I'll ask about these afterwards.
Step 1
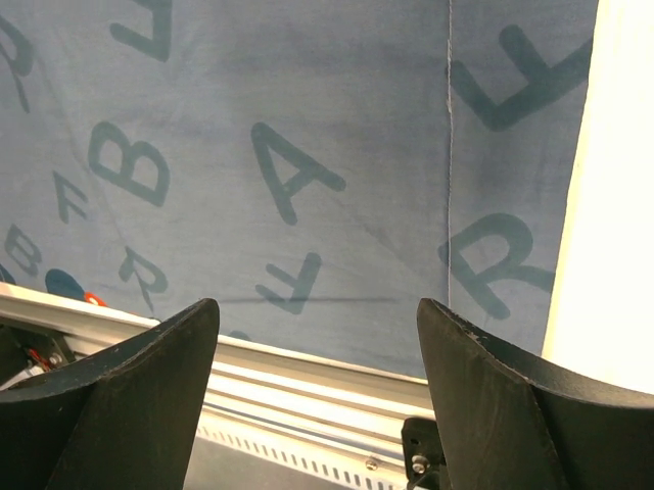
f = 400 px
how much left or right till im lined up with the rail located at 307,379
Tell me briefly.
Taken left-right from the claw, the rail located at 307,379 is located 12 millimeters left.
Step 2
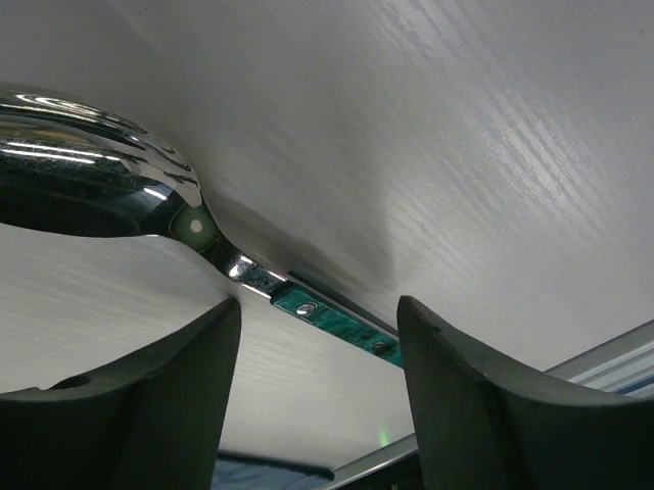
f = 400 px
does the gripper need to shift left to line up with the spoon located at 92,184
yes
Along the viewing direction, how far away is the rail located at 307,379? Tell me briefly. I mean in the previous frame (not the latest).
The depth of the rail located at 307,379 is 322 millimeters.
